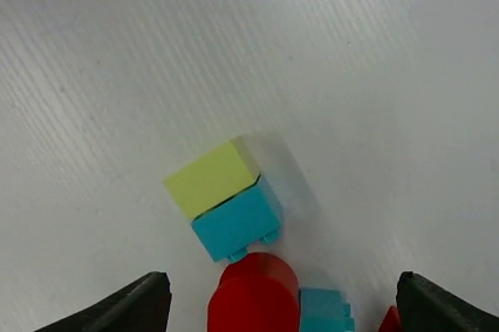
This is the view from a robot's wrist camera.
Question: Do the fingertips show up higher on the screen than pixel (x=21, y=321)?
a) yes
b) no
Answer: a

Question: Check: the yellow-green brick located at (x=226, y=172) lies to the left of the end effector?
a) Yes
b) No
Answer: a

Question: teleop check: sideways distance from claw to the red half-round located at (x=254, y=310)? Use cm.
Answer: 1.1 cm to the left

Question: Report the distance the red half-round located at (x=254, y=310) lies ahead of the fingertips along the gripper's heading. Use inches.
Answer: 0.5 in

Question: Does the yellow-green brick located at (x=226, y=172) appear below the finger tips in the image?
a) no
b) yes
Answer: a

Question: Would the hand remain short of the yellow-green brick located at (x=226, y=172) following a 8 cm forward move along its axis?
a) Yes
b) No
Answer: b

